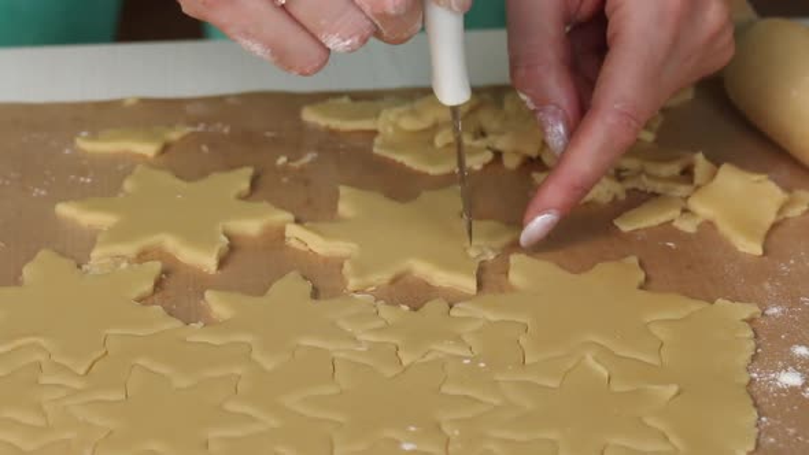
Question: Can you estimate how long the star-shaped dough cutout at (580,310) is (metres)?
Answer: 0.080 m

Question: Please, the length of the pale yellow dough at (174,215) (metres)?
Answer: 0.083 m

